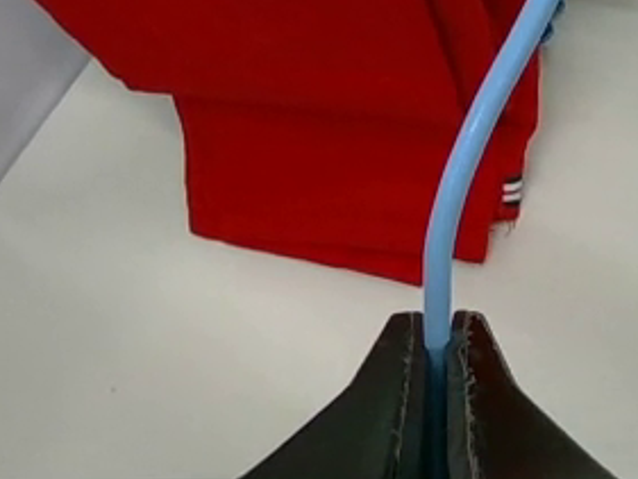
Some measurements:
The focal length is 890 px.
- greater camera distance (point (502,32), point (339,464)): point (502,32)
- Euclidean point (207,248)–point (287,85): 16.2 centimetres
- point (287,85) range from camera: 45.6 centimetres
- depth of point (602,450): 41.1 centimetres
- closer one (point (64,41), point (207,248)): point (207,248)
